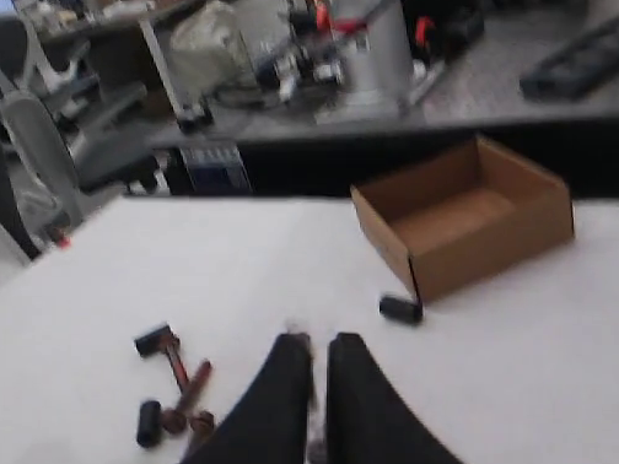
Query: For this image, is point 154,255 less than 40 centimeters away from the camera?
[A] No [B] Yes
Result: [A] No
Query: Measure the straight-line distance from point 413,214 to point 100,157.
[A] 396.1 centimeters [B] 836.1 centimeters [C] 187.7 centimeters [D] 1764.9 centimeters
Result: [C] 187.7 centimeters
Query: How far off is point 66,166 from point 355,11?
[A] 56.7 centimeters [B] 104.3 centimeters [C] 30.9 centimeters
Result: [B] 104.3 centimeters
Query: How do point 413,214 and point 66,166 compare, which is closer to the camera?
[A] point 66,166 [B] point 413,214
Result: [B] point 413,214
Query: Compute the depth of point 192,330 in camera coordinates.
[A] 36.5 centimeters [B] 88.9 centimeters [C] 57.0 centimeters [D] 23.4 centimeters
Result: [C] 57.0 centimeters
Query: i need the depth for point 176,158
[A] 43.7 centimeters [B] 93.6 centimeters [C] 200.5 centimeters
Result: [B] 93.6 centimeters
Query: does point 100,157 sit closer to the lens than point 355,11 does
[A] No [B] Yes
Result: [A] No
